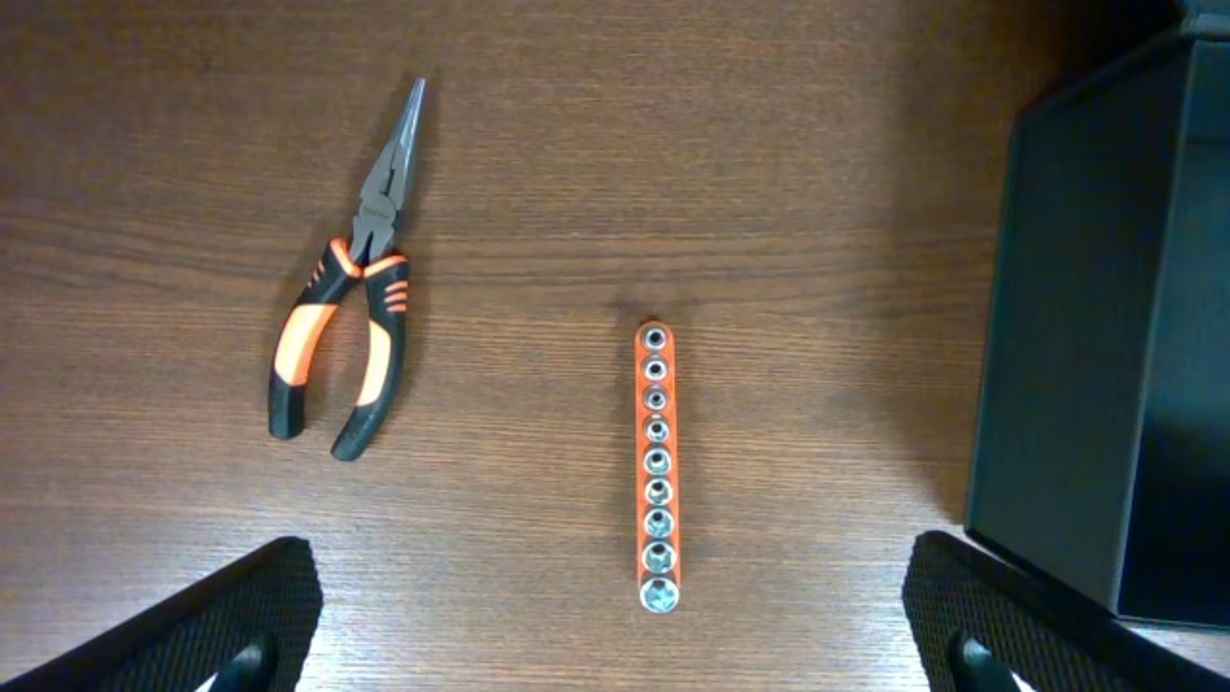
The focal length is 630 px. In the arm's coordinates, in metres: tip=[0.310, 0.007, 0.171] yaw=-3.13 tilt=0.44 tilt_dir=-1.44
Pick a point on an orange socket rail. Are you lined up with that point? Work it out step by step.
Orange socket rail: at (656, 462)
Spot straight below the gripper: (634, 417)
Offset right in the picture ≈ 0.010 m
Offset up in the picture ≈ -0.019 m
Picture right, in the arm's axes = (cos(yaw), sin(yaw)) = (cos(-3.13), sin(-3.13)) = (-1.000, -0.012)
Picture up, in the arm's axes = (-sin(yaw), cos(yaw)) = (0.012, -1.000)
Move = offset right × picture right + offset up × picture up = 0.010 × (-1.000, -0.012) + (-0.019) × (0.012, -1.000) = (-0.010, 0.019) m
Goal = tip + move = (0.310, 0.007) + (-0.010, 0.019) = (0.300, 0.026) m
Length of the move = √((-0.010)² + 0.019²) = 0.021 m
Lined up (within 0.02 m)? 0.021 ≥ 0.02, so no
